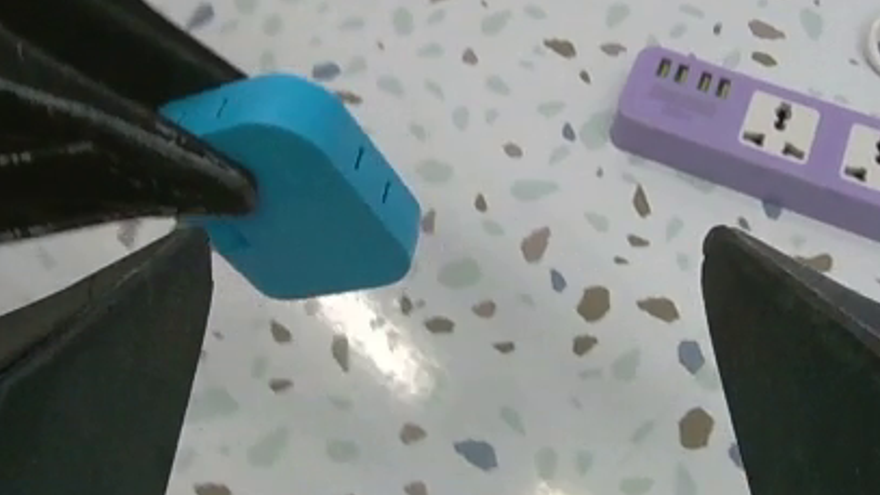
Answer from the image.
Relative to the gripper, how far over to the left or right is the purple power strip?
Right: 7.2 inches
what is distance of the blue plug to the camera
~8.1 inches
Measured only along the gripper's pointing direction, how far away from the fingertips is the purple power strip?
~6.7 inches
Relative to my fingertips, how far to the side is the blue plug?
Left: 1.2 inches
